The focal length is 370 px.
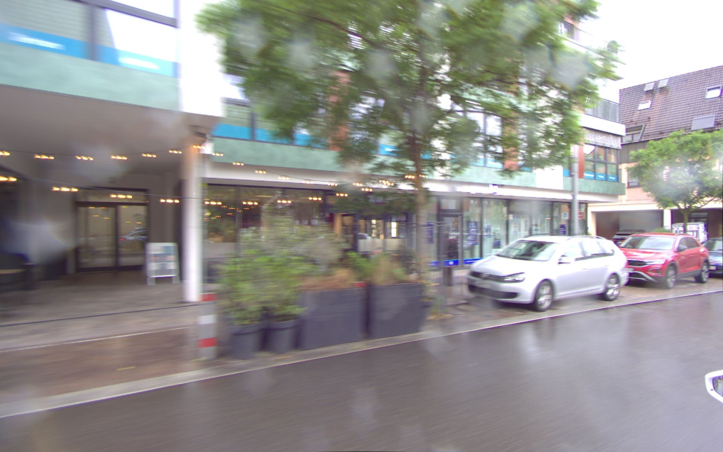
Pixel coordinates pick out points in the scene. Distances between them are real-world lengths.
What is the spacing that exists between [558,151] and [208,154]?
26.6 feet

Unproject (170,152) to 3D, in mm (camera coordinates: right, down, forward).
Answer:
(-4904, -1847, 9395)

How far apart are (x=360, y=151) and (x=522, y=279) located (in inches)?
165

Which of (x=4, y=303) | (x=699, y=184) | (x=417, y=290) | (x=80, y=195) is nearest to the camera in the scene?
(x=417, y=290)

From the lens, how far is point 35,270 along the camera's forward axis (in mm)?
10425

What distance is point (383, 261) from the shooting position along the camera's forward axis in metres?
5.76

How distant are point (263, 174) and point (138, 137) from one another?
3.10 m

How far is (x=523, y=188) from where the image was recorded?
15.7m

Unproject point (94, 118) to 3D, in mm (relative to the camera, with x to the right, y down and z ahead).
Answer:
(-4628, -1818, 6365)

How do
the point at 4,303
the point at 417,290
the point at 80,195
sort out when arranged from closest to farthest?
the point at 417,290 < the point at 4,303 < the point at 80,195

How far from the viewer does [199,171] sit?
9203 mm

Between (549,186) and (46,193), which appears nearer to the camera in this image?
(46,193)

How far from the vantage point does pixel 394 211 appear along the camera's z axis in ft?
31.6

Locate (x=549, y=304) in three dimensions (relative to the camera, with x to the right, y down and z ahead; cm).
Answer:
(394, 155, 787)

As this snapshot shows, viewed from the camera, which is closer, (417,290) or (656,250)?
(417,290)

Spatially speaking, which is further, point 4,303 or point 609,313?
point 609,313

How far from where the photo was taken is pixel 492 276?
25.4 feet

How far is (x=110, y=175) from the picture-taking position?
1214 centimetres

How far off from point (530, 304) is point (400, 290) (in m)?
3.47

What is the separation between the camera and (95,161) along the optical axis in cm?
1057

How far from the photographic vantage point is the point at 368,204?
30.4 ft

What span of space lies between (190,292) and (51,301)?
2.54 m

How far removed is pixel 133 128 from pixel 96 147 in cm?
247
